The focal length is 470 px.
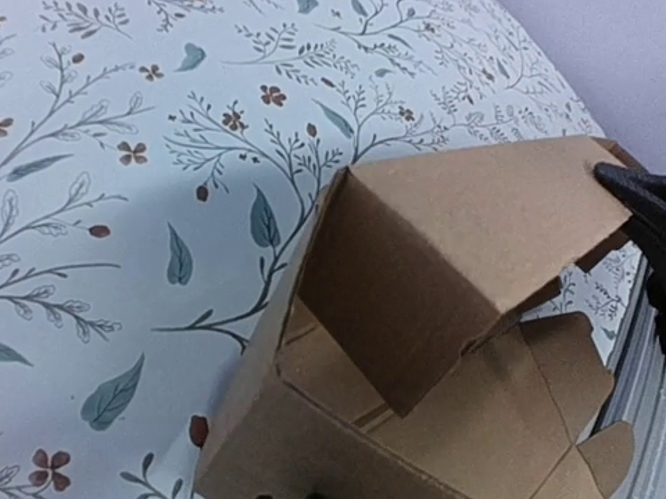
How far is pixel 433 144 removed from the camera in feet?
1.037

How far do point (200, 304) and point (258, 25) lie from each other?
19.5 centimetres

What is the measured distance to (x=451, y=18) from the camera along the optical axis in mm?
465

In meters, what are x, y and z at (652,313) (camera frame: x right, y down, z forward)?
(0.342, 0.063, 0.424)

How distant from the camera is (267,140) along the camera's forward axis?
0.235 m

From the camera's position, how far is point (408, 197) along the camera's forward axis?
0.109 metres

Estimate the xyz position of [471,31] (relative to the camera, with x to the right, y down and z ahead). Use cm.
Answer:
(15.8, -24.4, 48.0)

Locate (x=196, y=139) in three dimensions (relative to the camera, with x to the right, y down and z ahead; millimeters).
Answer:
(-64, -52, 212)

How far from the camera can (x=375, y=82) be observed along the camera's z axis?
315 millimetres

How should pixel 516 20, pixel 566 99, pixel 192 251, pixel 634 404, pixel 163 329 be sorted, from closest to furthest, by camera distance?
pixel 163 329
pixel 192 251
pixel 634 404
pixel 566 99
pixel 516 20

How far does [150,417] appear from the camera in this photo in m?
0.147

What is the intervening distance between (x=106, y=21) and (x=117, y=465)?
220 millimetres

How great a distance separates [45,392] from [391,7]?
409mm

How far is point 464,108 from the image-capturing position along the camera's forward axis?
36.9cm

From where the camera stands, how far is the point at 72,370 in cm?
14.0

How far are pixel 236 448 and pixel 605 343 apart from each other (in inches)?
13.51

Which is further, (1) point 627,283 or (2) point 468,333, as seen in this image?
(1) point 627,283

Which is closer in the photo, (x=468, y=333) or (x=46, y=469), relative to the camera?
(x=468, y=333)

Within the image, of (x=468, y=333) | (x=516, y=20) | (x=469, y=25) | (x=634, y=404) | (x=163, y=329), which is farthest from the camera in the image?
(x=516, y=20)

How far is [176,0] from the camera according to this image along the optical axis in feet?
0.828

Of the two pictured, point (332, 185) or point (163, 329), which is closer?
point (332, 185)

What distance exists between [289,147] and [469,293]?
0.546 feet

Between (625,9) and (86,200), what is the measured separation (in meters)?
0.735
